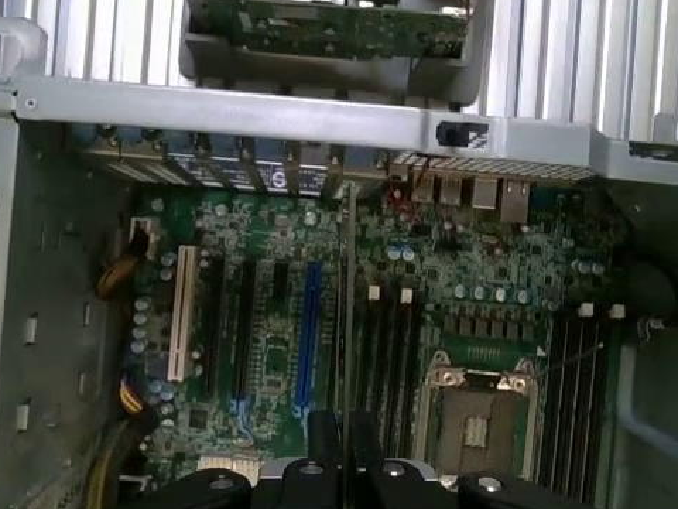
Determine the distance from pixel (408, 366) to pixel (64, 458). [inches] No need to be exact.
Looks like 8 in.
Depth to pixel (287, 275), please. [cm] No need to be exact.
Its depth is about 36 cm.
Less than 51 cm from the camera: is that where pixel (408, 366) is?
Yep
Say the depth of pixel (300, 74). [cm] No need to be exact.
It's 38 cm away.
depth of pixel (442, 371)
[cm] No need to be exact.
I'd estimate 37 cm.
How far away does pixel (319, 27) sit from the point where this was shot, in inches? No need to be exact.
13 in from the camera.
